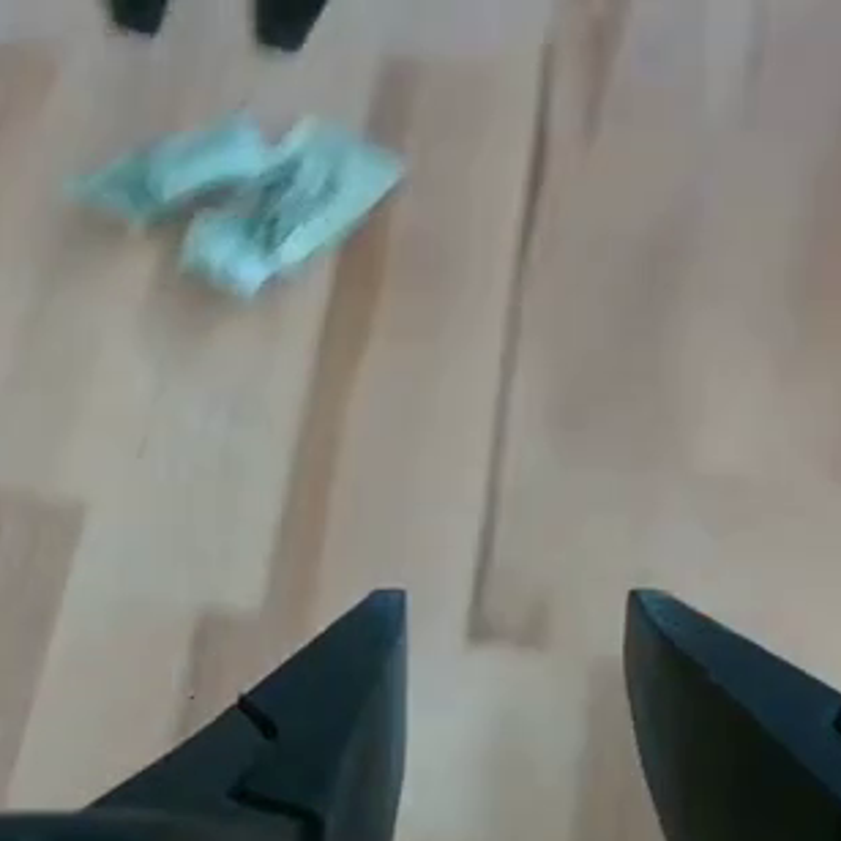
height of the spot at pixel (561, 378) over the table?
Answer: Roughly 0.000 m
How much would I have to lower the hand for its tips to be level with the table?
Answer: Roughly 0.073 m
